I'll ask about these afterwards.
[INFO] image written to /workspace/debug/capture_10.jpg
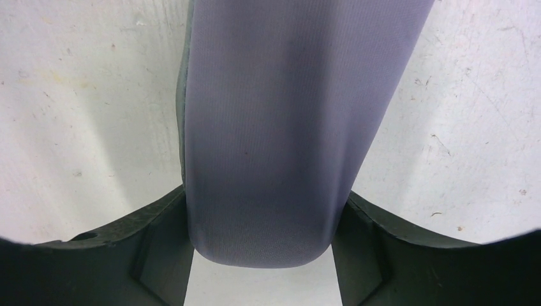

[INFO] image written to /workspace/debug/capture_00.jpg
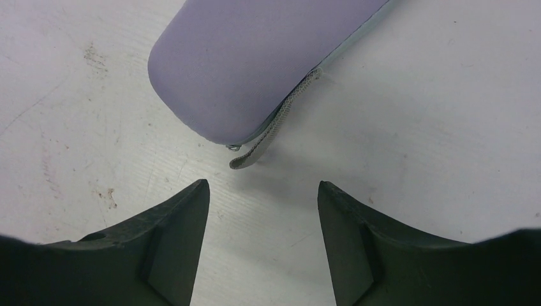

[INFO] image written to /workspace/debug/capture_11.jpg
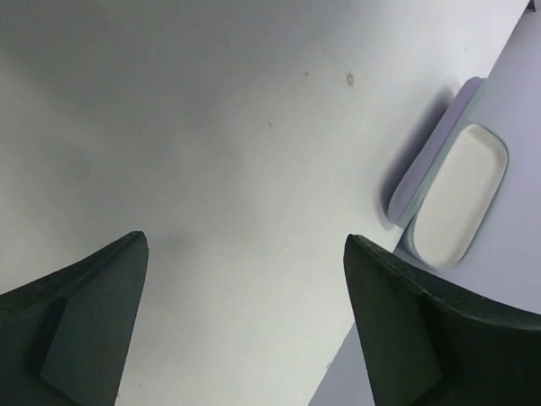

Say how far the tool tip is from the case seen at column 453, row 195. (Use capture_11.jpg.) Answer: approx. 375 mm
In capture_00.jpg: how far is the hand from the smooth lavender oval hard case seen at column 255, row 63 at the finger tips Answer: approx. 64 mm
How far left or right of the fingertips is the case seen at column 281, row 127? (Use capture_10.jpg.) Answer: right 7 mm
